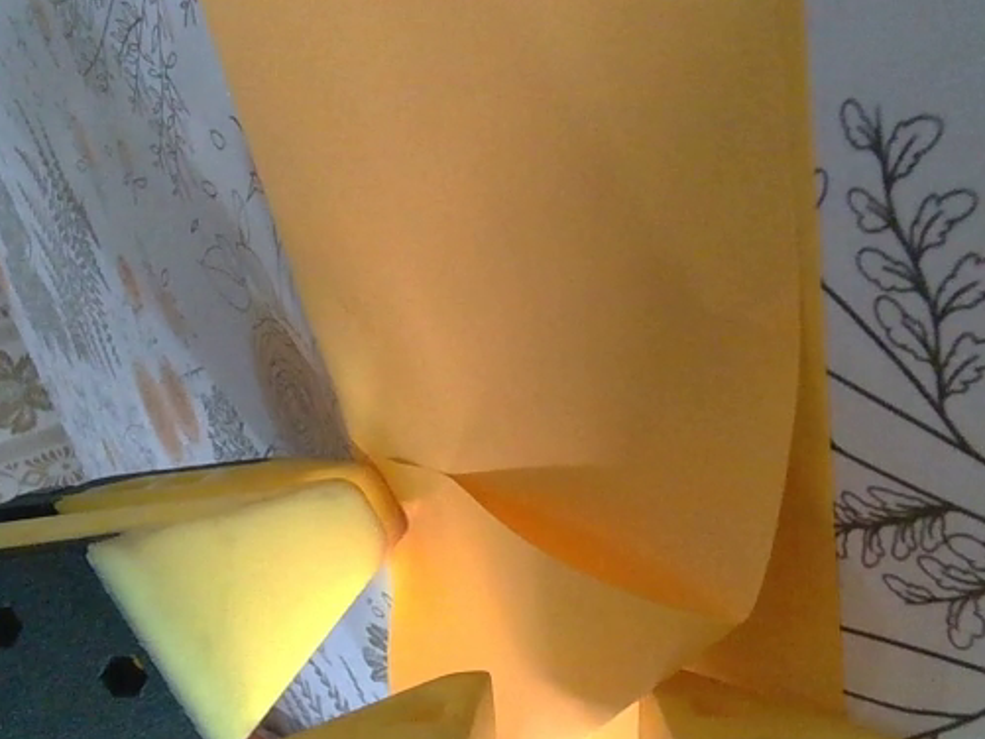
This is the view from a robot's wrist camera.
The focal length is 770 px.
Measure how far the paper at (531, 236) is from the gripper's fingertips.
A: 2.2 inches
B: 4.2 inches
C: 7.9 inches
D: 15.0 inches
A

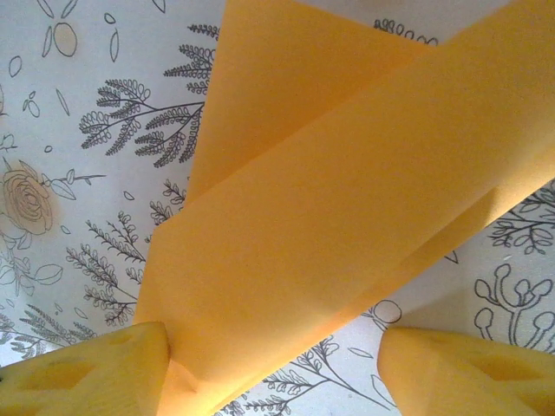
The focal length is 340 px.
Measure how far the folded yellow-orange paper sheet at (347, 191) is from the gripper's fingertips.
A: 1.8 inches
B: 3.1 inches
A

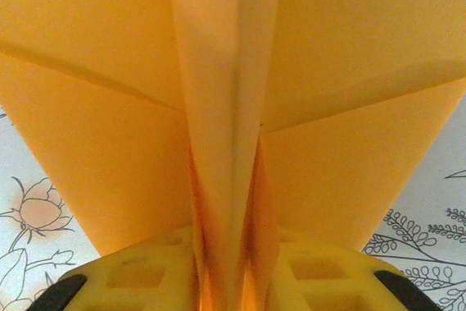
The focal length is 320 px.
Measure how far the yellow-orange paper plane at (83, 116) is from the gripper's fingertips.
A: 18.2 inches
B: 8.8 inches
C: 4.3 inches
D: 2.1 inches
D

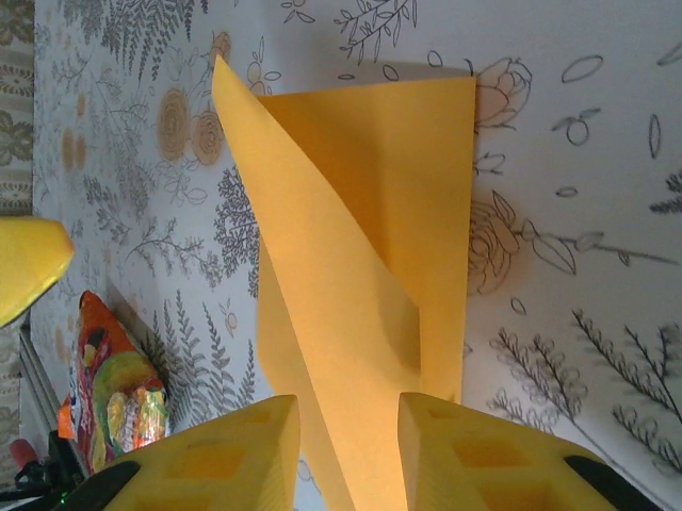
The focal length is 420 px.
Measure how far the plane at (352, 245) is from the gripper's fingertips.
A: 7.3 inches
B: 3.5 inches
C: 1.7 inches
C

